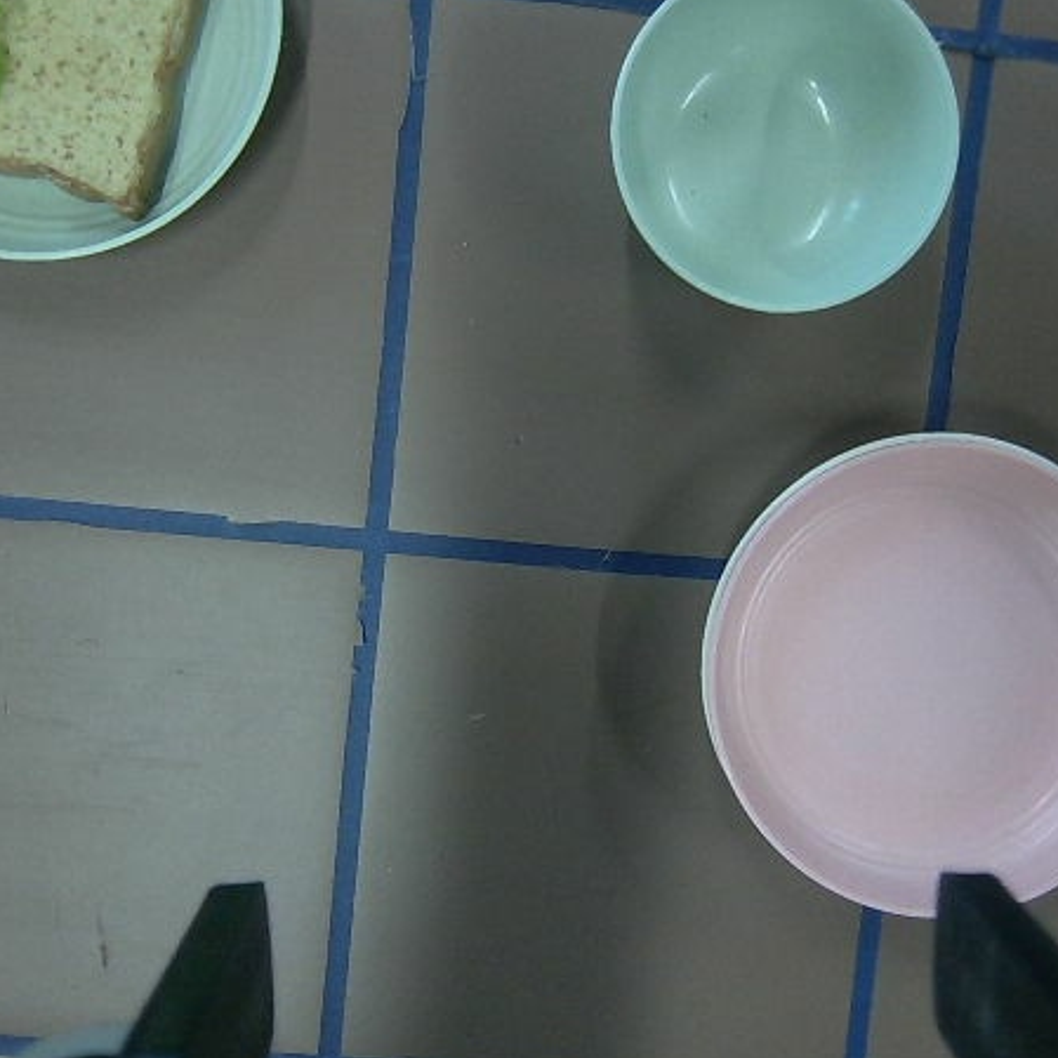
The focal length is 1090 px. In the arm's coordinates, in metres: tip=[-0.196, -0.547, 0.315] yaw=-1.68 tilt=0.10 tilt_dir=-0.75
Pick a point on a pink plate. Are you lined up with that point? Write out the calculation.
Pink plate: at (941, 675)
Spot straight below the gripper: (499, 620)
Gap right in the image ≈ 0.197 m
Gap up in the image ≈ -0.030 m
Image right, in the arm's axes = (cos(yaw), sin(yaw)) = (cos(-1.68), sin(-1.68)) = (-0.109, -0.994)
Image up, in the arm's axes = (-sin(yaw), cos(yaw)) = (0.994, -0.109)
Move = gap right * image right + gap up * image up = 0.197 * (-0.109, -0.994) + (-0.030) * (0.994, -0.109) = (-0.051, -0.193) m
New position = tip + move = (-0.196, -0.547) + (-0.051, -0.193) = (-0.247, -0.740) m
Length of the move = sqrt((-0.051)^2 + (-0.193)^2) = 0.200 m
Lined up (within 0.02 m)? 0.200 >= 0.02, so no
